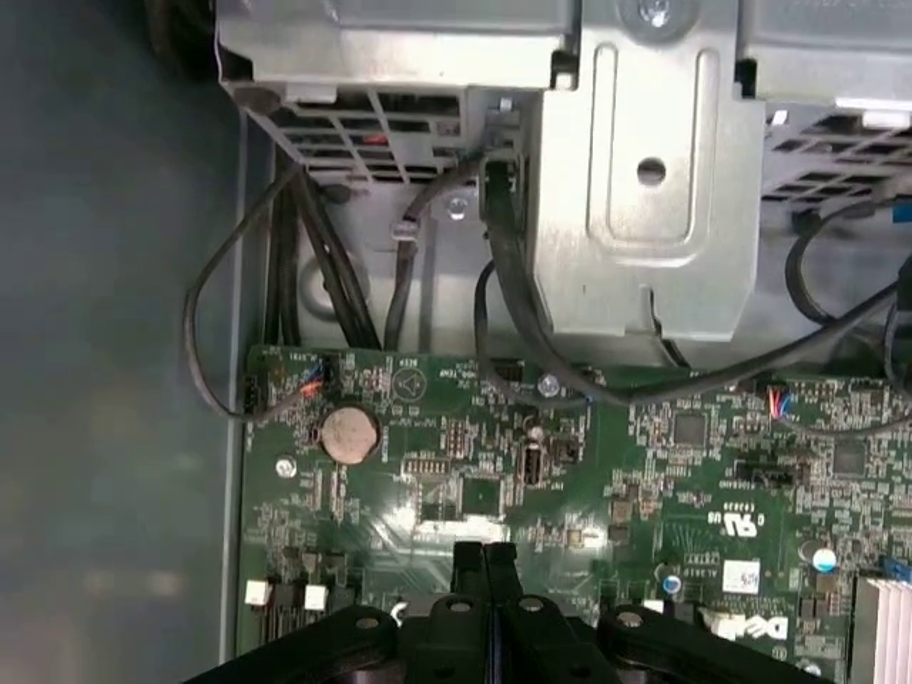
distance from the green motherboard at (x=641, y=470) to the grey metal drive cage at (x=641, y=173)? 11.9 centimeters
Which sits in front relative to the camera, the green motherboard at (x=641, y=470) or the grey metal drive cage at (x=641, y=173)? the grey metal drive cage
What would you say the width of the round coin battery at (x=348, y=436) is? 2.1 centimeters
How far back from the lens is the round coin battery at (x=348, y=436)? 20.1 centimeters
